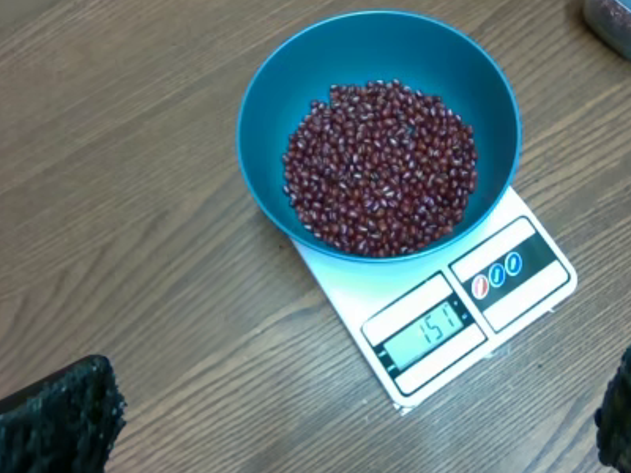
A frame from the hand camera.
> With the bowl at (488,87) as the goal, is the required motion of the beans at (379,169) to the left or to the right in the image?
right
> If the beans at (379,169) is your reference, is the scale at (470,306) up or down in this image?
down
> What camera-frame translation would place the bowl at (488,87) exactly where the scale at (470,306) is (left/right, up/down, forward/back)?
left: 0.7cm; down: 14.3cm; forward: 1.9cm
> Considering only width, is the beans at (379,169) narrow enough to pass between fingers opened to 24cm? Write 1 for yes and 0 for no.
1
